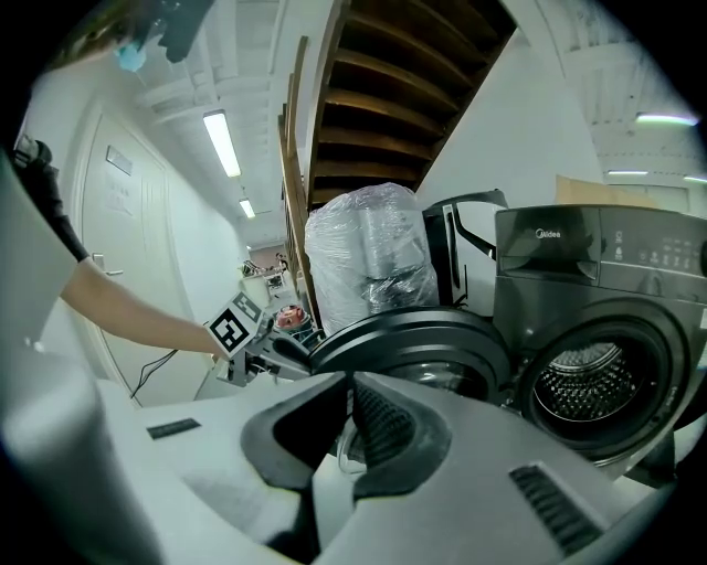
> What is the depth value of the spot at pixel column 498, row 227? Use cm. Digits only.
26.0
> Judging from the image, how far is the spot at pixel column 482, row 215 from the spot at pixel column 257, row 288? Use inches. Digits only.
144.6
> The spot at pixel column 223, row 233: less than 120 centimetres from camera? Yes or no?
No
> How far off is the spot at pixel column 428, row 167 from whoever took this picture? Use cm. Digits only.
140.6
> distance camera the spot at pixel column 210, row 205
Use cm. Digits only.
204.5
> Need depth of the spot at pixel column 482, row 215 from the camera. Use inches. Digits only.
32.7
